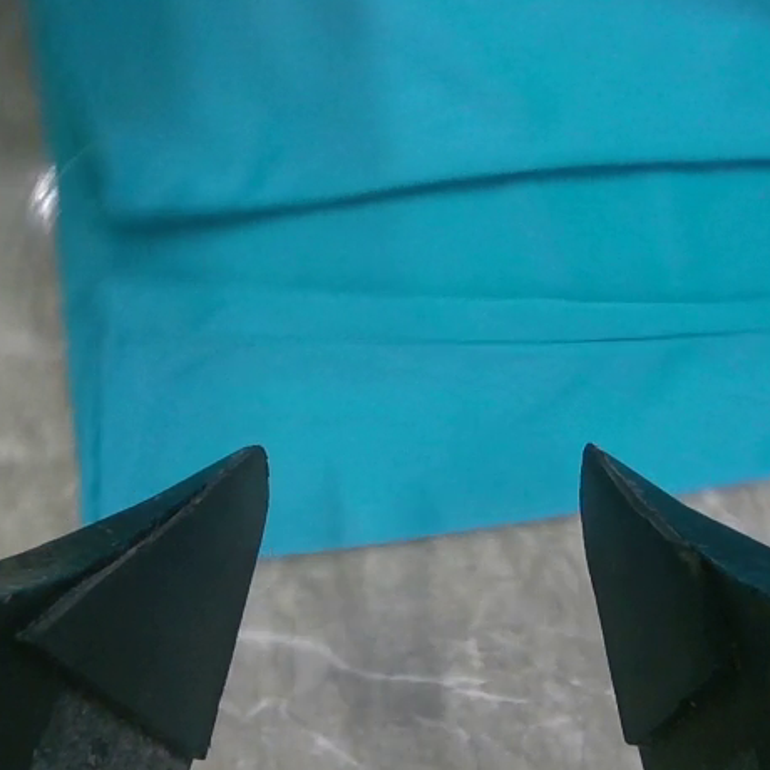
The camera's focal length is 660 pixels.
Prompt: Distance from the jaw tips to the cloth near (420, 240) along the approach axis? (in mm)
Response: It's 113 millimetres.

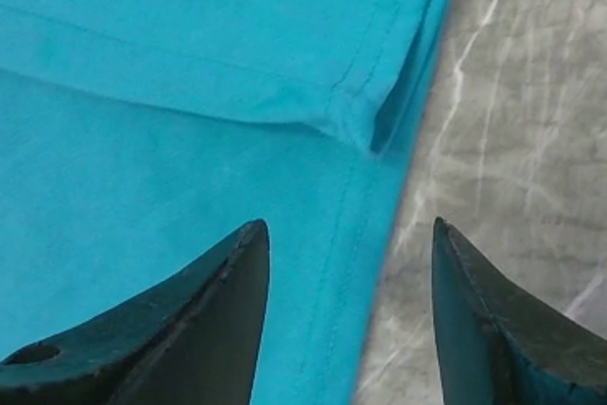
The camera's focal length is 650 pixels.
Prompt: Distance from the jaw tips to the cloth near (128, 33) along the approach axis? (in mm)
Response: It's 80 millimetres.

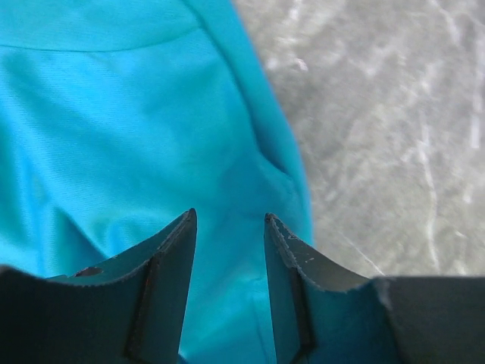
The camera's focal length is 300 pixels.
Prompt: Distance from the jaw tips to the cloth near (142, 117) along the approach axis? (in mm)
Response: It's 51 millimetres.

